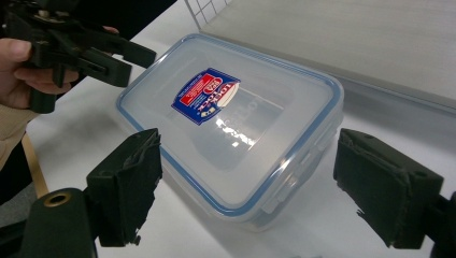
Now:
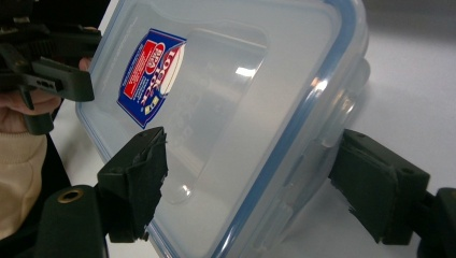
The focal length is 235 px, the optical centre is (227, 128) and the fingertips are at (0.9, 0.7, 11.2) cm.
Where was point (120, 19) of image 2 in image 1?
[178, 54]
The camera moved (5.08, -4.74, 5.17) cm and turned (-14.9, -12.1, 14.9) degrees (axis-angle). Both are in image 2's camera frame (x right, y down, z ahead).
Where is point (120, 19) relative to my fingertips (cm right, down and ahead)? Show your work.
Same point in image 1: (178, 54)
Lens distortion: small
With the camera's turn undone = (178, 54) rotated by (14.9, 12.1, -14.9) degrees = (198, -6)
Disparity in x = 198 - 120 = 78 px
Pixels from centre = 198 - 227 = -29 px
Depth = (focal length * move right - pixels from centre * move ahead) / disparity = (235 * 5.08 - (-29) * 5.17) / 78 = (1193.8 - (-149.93)) / 78 = 1343.73 / 78 = 17.2 cm
Right of the camera = (x - centre x) * depth / focal length = (120 - 227) * 17.2 / 235 = -7.8 cm
Down from the camera = (y - centre y) * depth / focal length = (19 - 128) * 17.2 / 235 = -8.0 cm
Offset = (right, down, depth) - fingertips = (-7.8, -8.0, 17.2) - (0.9, 0.7, 11.2) = (-8.7, -8.7, 6.0) cm
Would closing now pinch that exact spot? no
